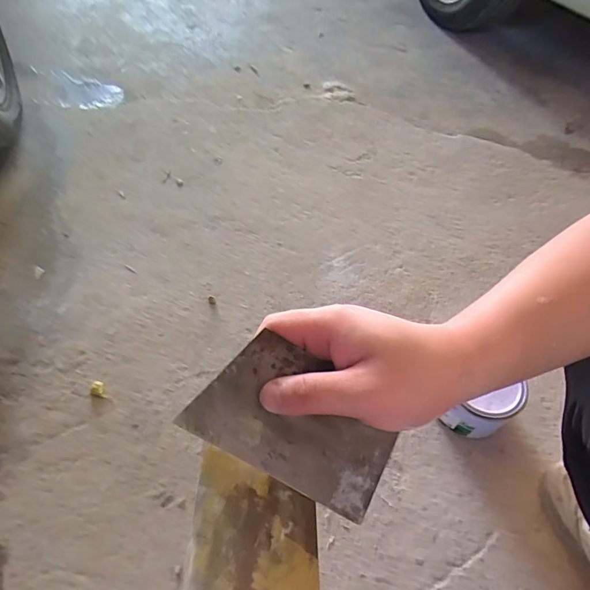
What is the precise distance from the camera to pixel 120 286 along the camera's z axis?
0.862 metres

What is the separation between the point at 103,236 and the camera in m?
0.942

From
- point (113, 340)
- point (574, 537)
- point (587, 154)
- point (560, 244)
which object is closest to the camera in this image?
point (560, 244)

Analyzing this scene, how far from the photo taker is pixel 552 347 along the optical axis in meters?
0.276

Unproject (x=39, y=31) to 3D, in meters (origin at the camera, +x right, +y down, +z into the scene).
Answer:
(-0.909, -0.936, 1.542)

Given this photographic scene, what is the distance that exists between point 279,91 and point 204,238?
0.695 m

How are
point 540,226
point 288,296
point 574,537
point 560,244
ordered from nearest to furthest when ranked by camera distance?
point 560,244 < point 574,537 < point 288,296 < point 540,226

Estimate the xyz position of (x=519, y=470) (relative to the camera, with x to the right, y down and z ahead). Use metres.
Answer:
(0.361, 0.282, 0.696)

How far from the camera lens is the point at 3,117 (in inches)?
40.64

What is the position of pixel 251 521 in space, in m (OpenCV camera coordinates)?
(-0.023, 0.122, 0.233)

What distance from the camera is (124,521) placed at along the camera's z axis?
0.630m

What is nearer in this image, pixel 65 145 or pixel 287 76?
pixel 65 145

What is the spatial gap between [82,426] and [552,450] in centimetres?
77.8

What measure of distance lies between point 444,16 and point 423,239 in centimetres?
111.4

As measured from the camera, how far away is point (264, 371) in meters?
0.264

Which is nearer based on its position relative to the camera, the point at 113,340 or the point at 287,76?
the point at 113,340

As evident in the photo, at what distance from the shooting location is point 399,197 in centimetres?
110.0

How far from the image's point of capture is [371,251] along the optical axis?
97.0 cm

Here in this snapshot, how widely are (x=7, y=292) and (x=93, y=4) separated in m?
1.387

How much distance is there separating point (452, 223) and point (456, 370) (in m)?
0.881

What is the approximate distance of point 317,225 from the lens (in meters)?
1.018

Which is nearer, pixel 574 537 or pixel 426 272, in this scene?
pixel 574 537

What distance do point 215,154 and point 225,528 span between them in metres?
1.065
